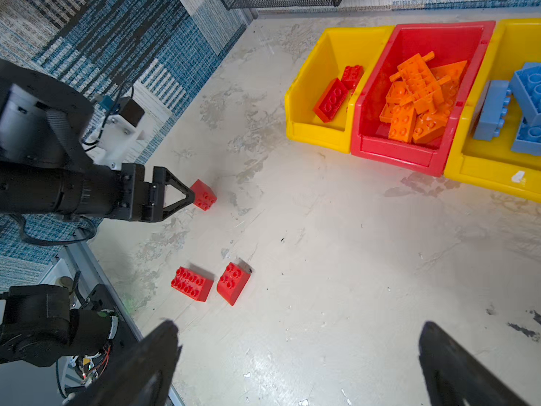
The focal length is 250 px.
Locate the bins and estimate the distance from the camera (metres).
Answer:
[396, 153], 0.300 metres

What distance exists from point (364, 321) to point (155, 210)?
28.5cm

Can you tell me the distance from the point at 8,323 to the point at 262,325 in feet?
1.03

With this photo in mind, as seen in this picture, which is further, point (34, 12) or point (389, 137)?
point (34, 12)

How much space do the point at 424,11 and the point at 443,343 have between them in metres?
0.59

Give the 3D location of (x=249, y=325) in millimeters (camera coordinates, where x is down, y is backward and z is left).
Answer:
(157, -347, 26)

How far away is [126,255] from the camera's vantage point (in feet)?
1.78

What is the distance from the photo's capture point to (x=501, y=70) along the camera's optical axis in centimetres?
28.5

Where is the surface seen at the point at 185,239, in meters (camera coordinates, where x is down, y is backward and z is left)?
(0.062, -0.478, 0.153)

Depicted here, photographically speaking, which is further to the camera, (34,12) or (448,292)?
(34,12)

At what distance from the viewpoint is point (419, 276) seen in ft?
0.88

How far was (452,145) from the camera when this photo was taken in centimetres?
24.9

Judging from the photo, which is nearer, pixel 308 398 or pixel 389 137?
pixel 308 398

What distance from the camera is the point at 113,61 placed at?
0.60 meters

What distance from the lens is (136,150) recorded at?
70.4 centimetres

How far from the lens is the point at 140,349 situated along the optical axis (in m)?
0.08

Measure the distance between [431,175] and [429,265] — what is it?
10.0 cm

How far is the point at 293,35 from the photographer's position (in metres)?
0.59
